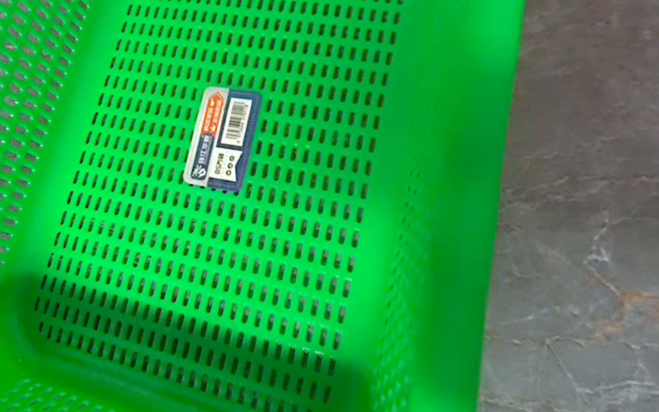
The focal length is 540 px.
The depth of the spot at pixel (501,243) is 0.276 metres.
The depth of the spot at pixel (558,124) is 0.286 metres.
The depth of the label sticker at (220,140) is 0.295 metres.
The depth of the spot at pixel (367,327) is 0.264 metres.
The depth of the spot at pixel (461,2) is 0.218 metres.
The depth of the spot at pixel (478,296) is 0.173 metres.
